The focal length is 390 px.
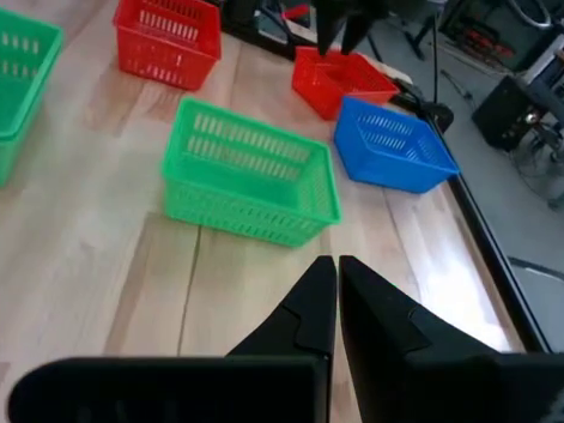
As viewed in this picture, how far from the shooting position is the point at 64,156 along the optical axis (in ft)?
1.107

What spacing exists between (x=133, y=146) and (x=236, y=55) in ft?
0.924

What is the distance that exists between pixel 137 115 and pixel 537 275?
2437 mm

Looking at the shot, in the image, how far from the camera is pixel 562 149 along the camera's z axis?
10.211 feet

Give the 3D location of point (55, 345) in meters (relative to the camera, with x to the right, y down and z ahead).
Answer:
(-0.135, 0.080, 0.241)

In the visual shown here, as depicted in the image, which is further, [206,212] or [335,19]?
[335,19]

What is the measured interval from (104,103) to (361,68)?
42.0 cm

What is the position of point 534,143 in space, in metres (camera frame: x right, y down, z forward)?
(2.333, -0.630, 3.423)

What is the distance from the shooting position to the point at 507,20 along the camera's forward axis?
428.7 cm

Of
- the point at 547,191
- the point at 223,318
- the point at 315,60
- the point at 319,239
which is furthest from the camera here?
the point at 547,191

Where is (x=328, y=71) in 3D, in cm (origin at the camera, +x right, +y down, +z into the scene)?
(7.9, -23.4, 64.6)

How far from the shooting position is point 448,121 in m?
0.725

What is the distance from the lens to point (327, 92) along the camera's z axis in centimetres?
54.9

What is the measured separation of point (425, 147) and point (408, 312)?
539 mm

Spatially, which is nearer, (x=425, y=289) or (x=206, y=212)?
(x=206, y=212)

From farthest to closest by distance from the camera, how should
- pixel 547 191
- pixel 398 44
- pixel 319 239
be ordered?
pixel 398 44, pixel 547 191, pixel 319 239

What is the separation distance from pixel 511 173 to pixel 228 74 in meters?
3.176

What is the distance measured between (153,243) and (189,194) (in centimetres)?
4.9

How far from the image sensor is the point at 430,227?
49.0 centimetres

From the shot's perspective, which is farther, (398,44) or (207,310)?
(398,44)

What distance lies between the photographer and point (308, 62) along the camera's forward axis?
21.94 inches

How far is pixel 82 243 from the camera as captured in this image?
291mm

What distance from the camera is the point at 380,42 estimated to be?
367.6 cm
